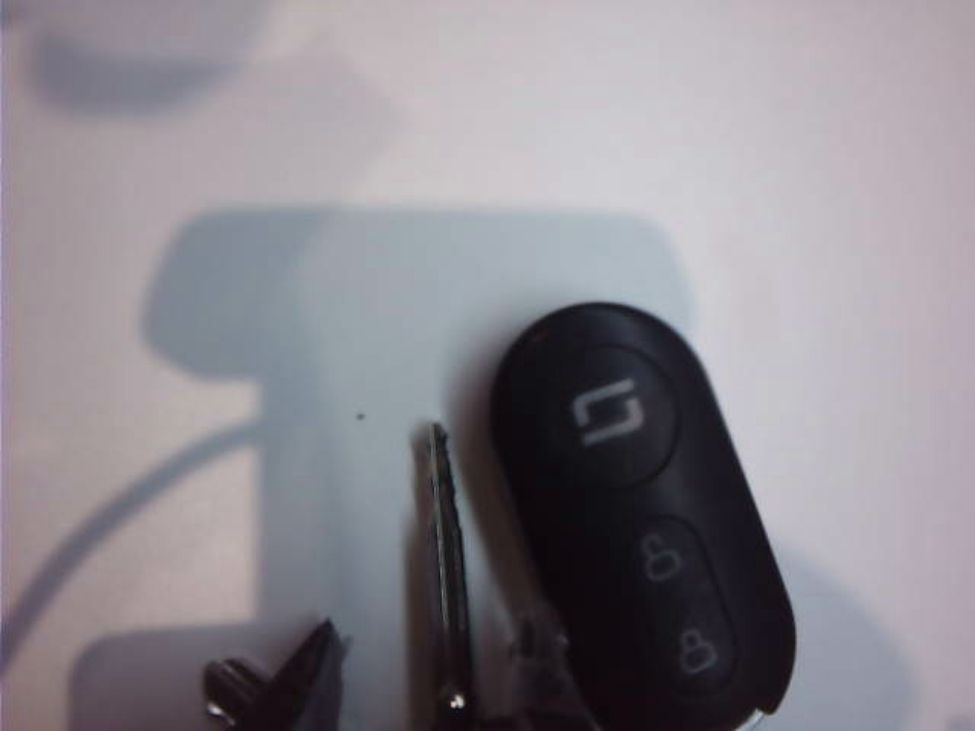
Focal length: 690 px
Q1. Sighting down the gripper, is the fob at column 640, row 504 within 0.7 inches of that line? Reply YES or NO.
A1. NO.

